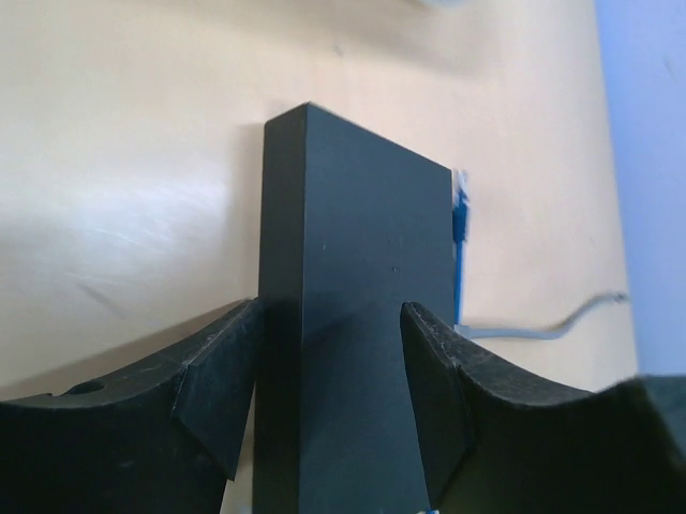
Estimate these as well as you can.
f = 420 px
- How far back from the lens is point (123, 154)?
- 12.2 cm
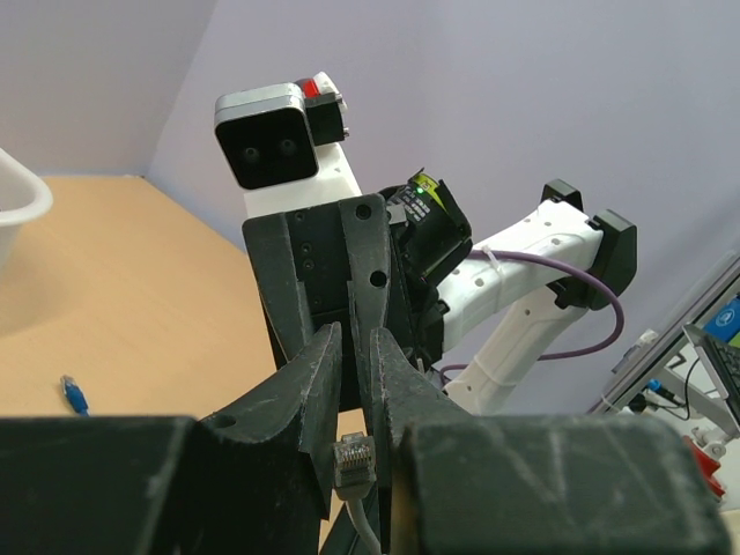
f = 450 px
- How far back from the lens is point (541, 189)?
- 79.0 cm
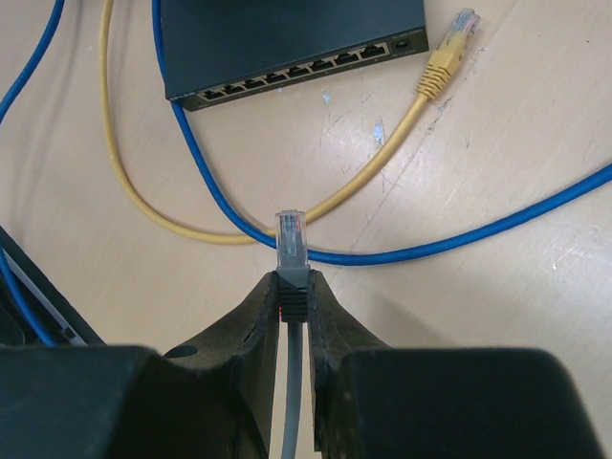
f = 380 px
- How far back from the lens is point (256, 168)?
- 23.6 cm
